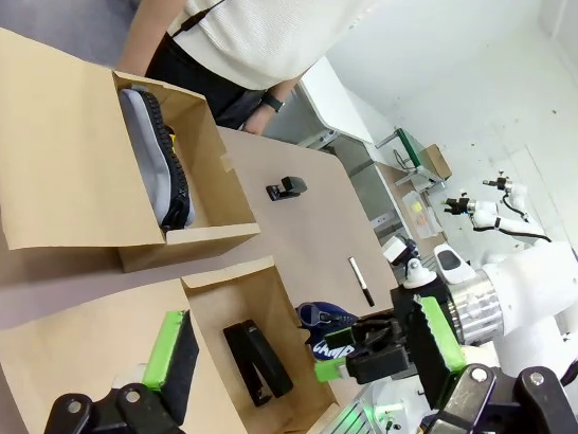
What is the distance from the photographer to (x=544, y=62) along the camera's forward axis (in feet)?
9.10

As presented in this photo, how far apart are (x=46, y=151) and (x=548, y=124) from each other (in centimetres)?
362.6

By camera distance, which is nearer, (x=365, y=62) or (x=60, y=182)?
(x=60, y=182)

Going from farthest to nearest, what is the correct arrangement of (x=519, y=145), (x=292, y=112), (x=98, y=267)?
(x=519, y=145), (x=292, y=112), (x=98, y=267)

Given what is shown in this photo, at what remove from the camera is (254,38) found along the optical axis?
700mm

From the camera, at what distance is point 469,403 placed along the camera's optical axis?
3.11 inches

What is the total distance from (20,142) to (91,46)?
1819 mm

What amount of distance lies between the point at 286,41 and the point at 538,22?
3446 mm

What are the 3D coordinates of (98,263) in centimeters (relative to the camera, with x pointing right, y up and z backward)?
(-22.0, -5.4, -40.6)

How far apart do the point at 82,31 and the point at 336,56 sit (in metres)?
1.63

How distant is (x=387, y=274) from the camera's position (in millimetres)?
1125

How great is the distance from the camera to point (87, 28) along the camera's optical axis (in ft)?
5.52

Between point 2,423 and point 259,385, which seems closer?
point 2,423

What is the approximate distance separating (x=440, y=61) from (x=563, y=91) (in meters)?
1.21

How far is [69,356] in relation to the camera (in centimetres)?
26.6

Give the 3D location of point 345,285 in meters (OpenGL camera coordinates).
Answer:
(0.132, -0.158, -0.876)

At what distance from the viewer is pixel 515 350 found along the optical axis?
39.3 cm

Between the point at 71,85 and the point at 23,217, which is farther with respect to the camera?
the point at 71,85

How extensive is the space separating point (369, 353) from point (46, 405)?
32.6cm

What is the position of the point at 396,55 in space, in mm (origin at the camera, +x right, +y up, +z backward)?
(827, 1235, -2693)

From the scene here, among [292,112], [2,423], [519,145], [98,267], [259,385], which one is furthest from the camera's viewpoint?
[519,145]

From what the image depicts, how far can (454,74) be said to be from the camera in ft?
10.56

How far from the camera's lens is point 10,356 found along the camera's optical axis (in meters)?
0.23
